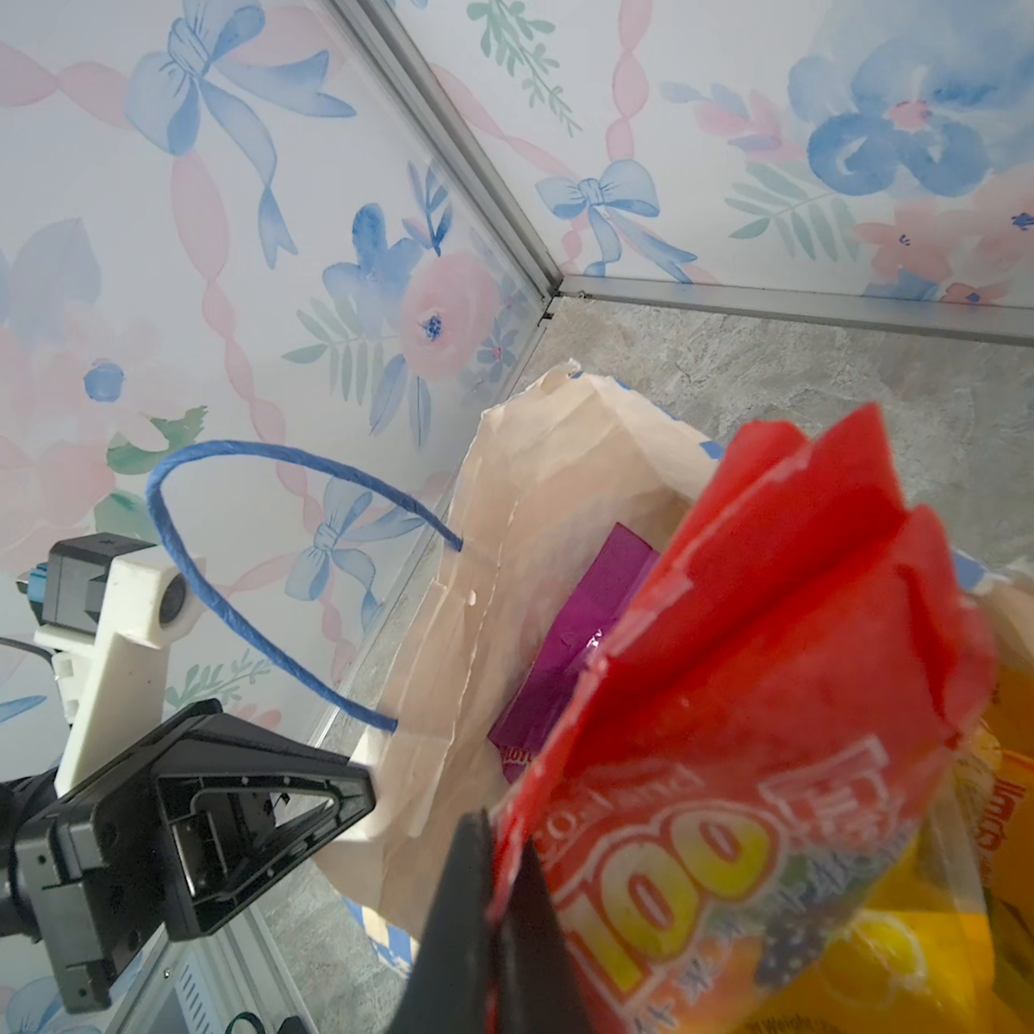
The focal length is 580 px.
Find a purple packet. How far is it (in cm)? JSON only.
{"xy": [621, 565], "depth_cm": 30.7}
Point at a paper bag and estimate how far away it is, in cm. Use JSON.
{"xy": [581, 461], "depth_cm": 27.2}
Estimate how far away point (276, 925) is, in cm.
57.6
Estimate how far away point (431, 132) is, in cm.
58.1
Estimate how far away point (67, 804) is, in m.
0.193
